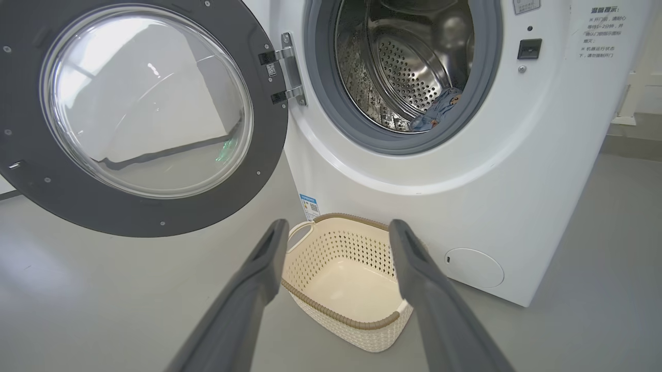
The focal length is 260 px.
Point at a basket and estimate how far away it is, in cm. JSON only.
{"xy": [339, 282], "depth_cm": 60.5}
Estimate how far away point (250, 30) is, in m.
0.422
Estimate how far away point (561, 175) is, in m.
0.310
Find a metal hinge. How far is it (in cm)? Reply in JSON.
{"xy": [286, 55], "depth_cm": 47.4}
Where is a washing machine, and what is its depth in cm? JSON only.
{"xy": [164, 92], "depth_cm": 37.8}
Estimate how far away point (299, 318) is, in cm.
54.5
